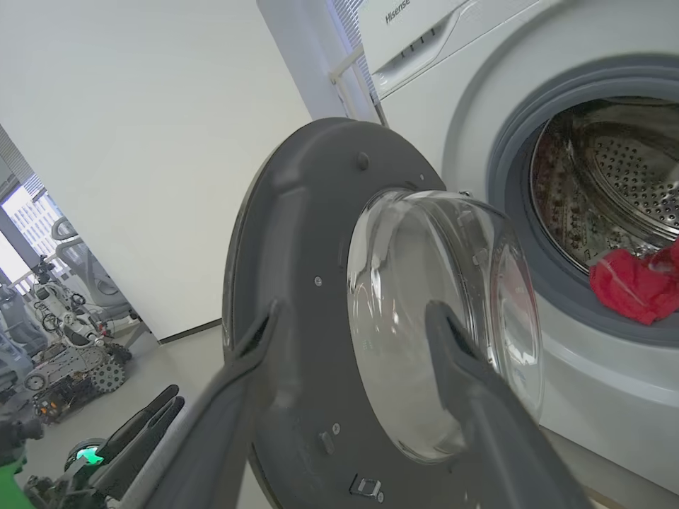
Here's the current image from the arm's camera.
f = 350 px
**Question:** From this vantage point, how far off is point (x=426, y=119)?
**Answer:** 468 mm

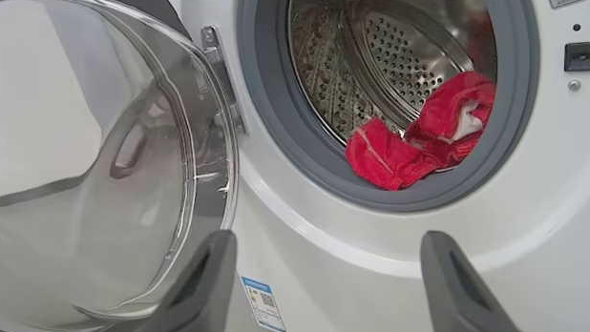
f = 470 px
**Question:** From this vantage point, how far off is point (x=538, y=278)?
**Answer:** 420 mm

